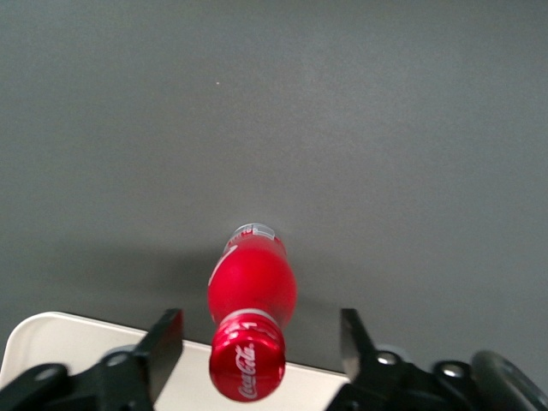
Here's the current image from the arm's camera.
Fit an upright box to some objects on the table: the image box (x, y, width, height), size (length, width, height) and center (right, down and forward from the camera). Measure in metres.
- red Coca-Cola bottle: [208, 223, 88, 179], [0.040, 0.033, 0.180], [-0.012, 0.037, 0.194] m

